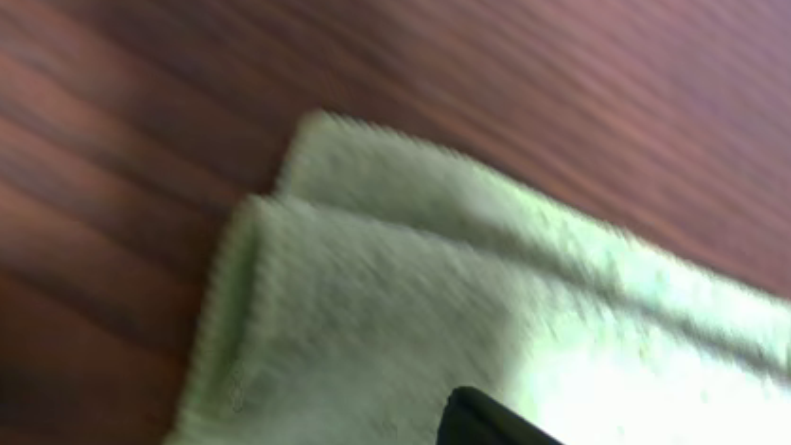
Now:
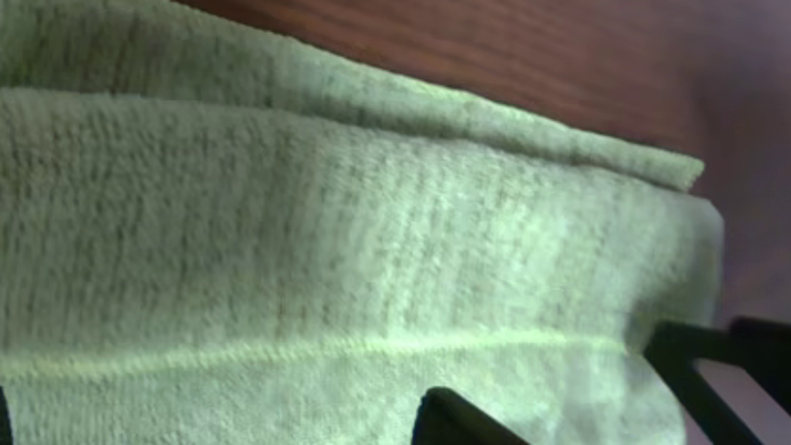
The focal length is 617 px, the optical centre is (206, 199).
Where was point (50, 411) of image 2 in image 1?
out of view
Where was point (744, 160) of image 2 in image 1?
out of view
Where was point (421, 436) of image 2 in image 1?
on the gripper
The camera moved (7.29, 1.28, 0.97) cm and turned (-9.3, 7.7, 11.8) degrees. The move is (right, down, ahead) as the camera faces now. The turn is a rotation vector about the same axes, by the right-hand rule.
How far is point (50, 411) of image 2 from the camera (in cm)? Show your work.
In image 1: out of view, so can't triangulate
Depth by eye ≈ 12.8 cm
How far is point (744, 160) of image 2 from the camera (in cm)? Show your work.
In image 1: out of view, so can't triangulate
Depth by eye ≈ 30.7 cm
